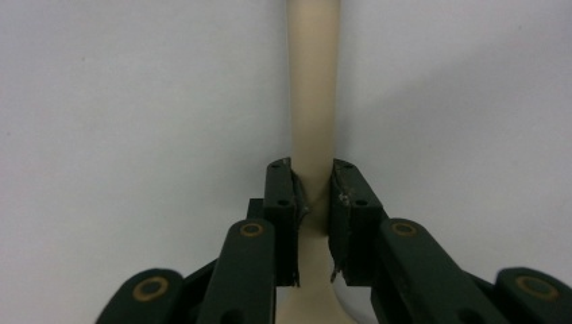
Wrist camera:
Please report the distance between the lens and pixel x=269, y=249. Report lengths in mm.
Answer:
It's roughly 61 mm from the lens.
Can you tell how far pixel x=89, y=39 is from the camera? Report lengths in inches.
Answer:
Somewhere near 3.7 in.
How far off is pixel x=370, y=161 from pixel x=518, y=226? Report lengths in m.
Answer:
Somewhere around 0.064 m.
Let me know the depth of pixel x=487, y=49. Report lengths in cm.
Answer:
Maybe 9.5 cm.
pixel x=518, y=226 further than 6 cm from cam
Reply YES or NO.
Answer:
YES.
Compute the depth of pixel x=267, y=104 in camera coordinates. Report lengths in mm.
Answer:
Looks like 99 mm.
